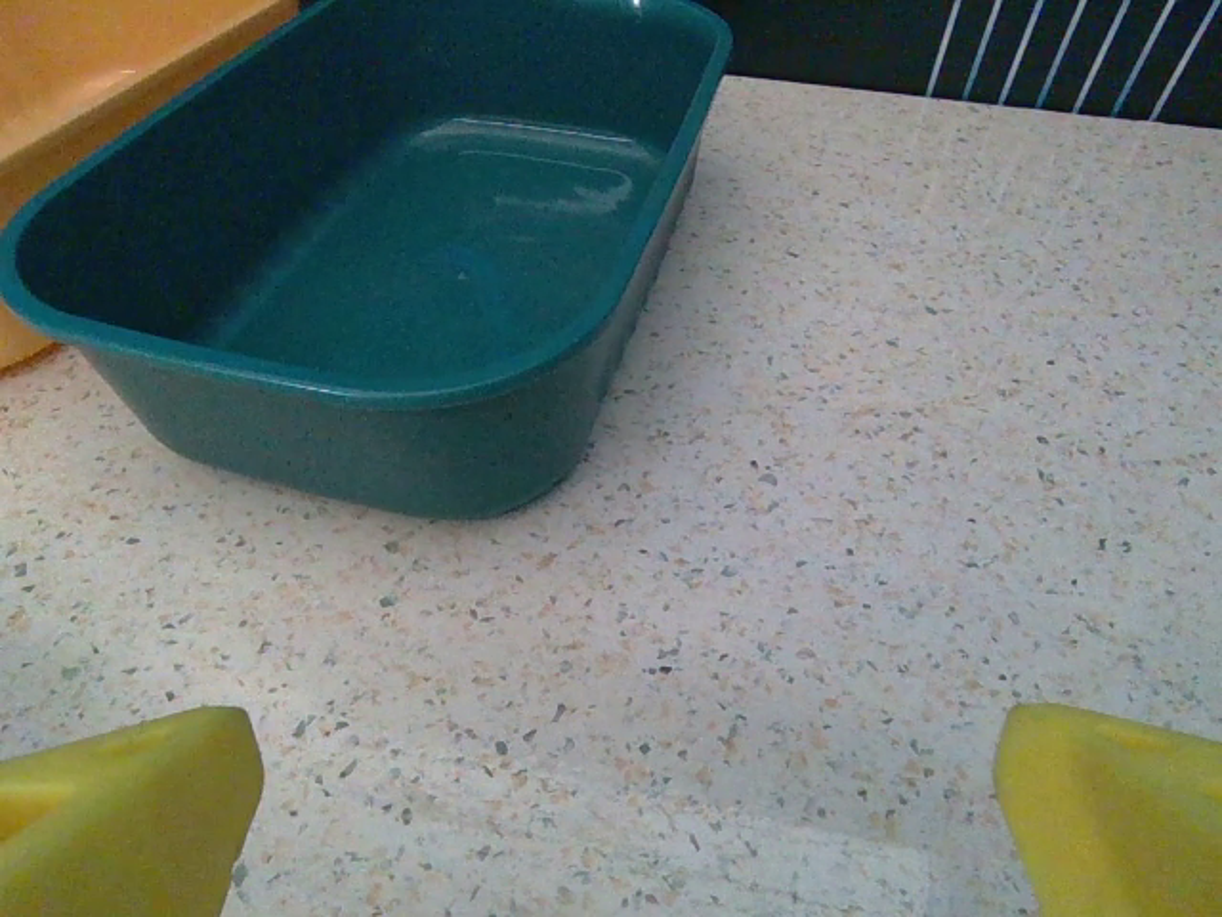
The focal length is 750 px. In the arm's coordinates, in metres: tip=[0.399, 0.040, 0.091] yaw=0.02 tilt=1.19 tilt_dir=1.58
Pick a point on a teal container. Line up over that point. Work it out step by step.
Teal container: at (382, 449)
Going straight down, the gripper lands at: (614, 894)
Offset right in the picture: about -0.056 m
Offset up in the picture: about 0.087 m
Picture right, in the arm's axes = (cos(yaw), sin(yaw)) = (cos(0.02), sin(0.02)) = (1.000, 0.020)
Picture up, in the arm's axes = (-sin(yaw), cos(yaw)) = (-0.020, 1.000)
Move = offset right * picture right + offset up * picture up = -0.056 * (1.000, 0.020) + 0.087 * (-0.020, 1.000) = (-0.058, 0.086) m
Goal = tip + move = (0.399, 0.040) + (-0.058, 0.086) = (0.341, 0.126) m
Distance to move = sqrt((-0.058)^2 + 0.086^2) = 0.104 m
Lined up already (within 0.02 m)? 0.104 >= 0.02, so no
